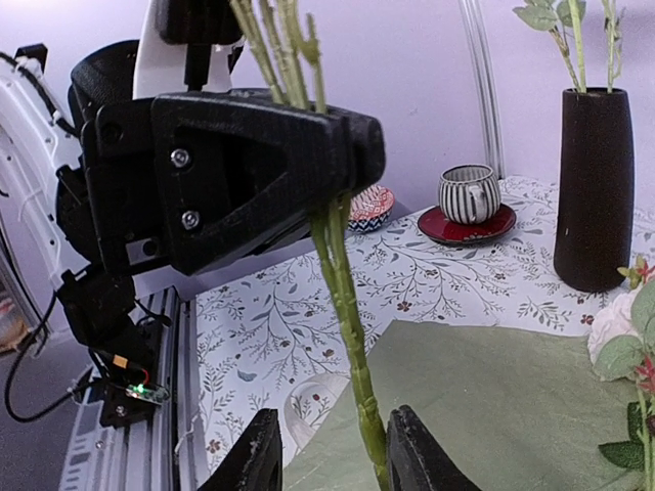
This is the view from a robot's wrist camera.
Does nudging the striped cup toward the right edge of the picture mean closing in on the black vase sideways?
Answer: yes
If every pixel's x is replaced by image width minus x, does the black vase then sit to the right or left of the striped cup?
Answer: left
